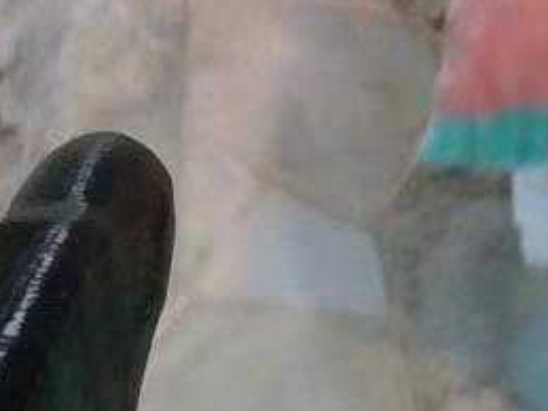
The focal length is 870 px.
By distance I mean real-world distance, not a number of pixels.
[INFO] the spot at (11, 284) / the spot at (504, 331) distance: 63.4 centimeters
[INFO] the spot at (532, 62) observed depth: 30.8 centimeters
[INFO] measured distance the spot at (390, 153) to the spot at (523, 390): 23.2 centimeters
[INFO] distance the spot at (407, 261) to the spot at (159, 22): 34.9 centimeters
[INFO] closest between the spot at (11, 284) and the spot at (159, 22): The spot at (11, 284)
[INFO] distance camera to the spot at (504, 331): 66.5 centimeters
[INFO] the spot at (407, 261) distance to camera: 70.3 centimeters
